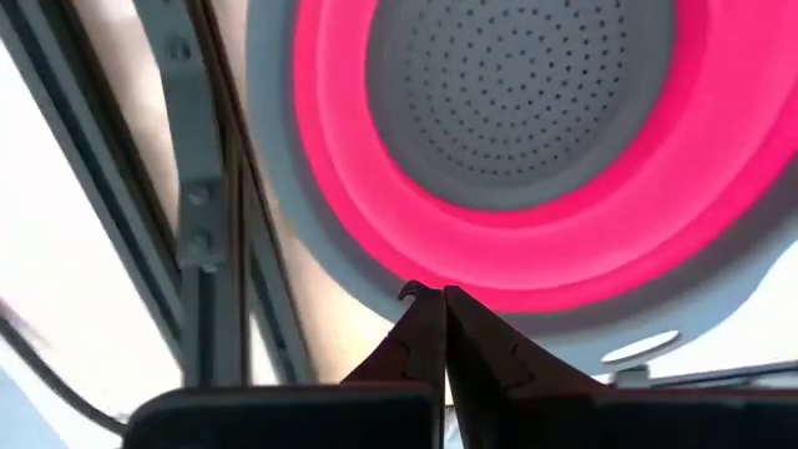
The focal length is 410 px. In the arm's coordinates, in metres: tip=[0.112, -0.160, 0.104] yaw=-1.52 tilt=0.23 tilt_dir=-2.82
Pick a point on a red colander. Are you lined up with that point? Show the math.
Red colander: pixel (524, 137)
Where the gripper would land: (408, 142)
Error right in the image ≈ 0.062 m
Error up in the image ≈ 0.001 m
Image right, in the arm's axes = (cos(yaw), sin(yaw)) = (cos(-1.52), sin(-1.52)) = (0.051, -0.999)
Image up, in the arm's axes = (-sin(yaw), cos(yaw)) = (0.999, 0.051)
Move = error right · image right + error up · image up = 0.062 · (0.051, -0.999) + 0.001 · (0.999, 0.051) = (0.004, -0.062) m
Goal = tip + move = (0.112, -0.160) + (0.004, -0.062) = (0.116, -0.222) m
Length of the move = √(0.004² + (-0.062)²) = 0.062 m
Lined up (within 0.02 m)? 0.062 ≥ 0.02, so no
